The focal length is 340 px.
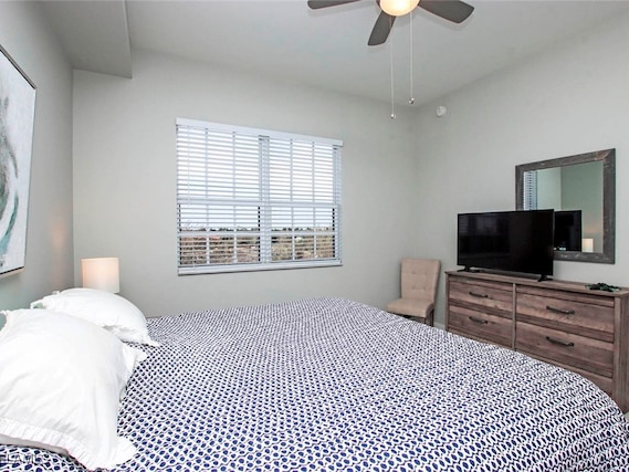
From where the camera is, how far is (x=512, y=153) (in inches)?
132

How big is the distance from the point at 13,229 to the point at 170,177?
5.76 feet

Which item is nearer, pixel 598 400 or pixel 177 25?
pixel 598 400

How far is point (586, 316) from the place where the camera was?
8.01 ft

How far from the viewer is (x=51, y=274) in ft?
7.50

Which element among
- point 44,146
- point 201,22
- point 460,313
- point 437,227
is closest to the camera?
point 44,146

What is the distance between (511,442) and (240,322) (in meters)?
1.70

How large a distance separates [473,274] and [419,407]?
253 cm

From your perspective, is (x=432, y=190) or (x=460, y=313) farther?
(x=432, y=190)

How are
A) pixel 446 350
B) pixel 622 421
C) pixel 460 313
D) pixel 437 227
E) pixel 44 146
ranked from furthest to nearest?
pixel 437 227, pixel 460 313, pixel 44 146, pixel 446 350, pixel 622 421

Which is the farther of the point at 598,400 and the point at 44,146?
the point at 44,146

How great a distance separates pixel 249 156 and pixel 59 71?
160 centimetres

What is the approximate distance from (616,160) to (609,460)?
2367 mm

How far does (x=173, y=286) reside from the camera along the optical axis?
3.24 meters

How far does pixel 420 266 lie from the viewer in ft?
13.7

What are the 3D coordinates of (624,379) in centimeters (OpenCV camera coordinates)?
(217, 101, 231)

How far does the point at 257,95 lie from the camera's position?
360cm

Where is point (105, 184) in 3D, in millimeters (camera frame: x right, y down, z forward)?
(-1796, -448, 3003)

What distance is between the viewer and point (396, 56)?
3.24 meters

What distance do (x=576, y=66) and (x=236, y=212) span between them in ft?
11.0

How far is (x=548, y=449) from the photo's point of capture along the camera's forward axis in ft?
3.45

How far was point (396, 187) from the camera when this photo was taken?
4.39 meters

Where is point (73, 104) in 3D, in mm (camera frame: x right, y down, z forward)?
(-1987, -1088, 2888)
